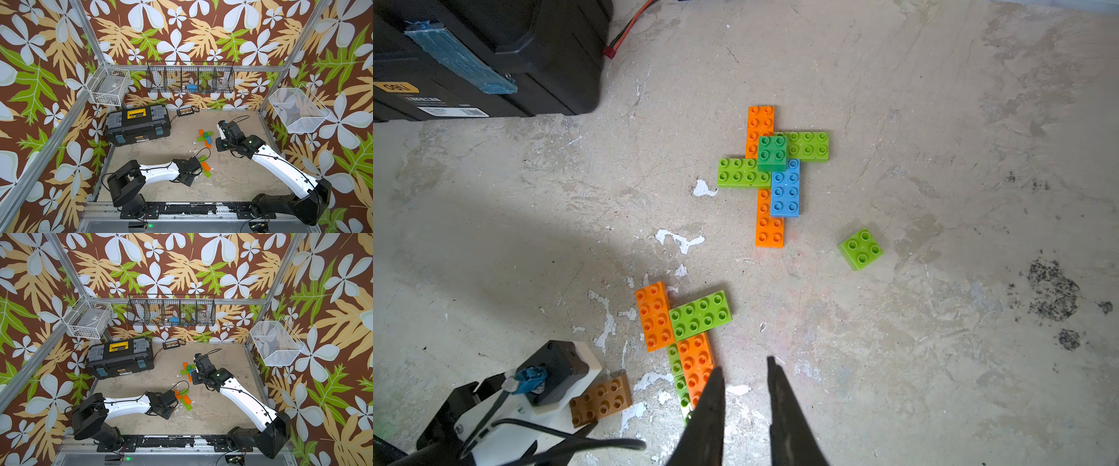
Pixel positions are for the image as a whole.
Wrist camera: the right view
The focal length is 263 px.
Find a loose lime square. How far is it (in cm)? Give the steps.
Location: (860, 249)
Edge pixels: (845, 260), (874, 239)
Size in the image = √((874 − 845)² + (260 − 239)²) = 36 px
Actual size ≈ 3.7 cm
Depth = focal length × actual size ÷ size in the image = 263 × 3.7 ÷ 36 = 27.0 cm
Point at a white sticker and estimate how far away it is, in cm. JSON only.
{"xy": [449, 111], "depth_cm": 36.5}
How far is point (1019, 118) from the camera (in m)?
0.306
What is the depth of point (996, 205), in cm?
28.9
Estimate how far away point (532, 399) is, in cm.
20.3
